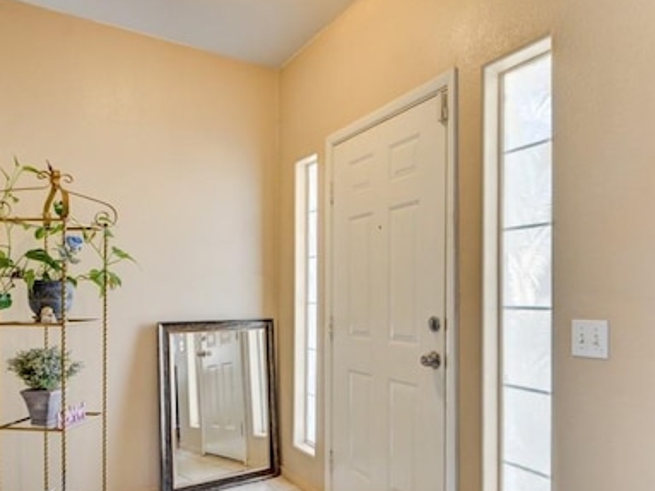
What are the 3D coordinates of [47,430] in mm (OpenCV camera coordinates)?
(-1330, 884, 2465)

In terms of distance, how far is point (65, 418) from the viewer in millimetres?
2505

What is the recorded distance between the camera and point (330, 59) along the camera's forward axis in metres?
3.07

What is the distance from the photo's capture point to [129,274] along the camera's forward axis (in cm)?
312

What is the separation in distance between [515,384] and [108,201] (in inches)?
97.2

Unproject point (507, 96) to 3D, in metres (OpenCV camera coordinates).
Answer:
(0.71, -0.58, 2.00)

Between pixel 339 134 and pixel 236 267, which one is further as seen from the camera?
pixel 236 267

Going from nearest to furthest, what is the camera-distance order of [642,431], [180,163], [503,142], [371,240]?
[642,431], [503,142], [371,240], [180,163]

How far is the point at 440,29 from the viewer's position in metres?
2.23

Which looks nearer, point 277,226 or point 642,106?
point 642,106

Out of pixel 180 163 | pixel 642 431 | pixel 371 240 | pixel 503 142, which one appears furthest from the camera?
pixel 180 163

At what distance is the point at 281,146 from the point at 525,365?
93.0 inches

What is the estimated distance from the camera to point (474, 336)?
1972 millimetres

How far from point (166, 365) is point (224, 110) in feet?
5.56

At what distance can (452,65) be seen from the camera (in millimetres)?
2164

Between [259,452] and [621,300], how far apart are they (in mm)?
2580

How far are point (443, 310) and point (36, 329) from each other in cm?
218

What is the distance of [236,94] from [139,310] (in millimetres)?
1559

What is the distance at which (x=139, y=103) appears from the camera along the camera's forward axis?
324cm

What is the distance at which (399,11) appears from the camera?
250 cm

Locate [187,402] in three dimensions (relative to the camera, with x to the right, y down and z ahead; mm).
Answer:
(-860, 976, 3158)

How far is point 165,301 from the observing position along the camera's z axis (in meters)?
3.20

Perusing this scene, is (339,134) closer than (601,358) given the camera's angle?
No
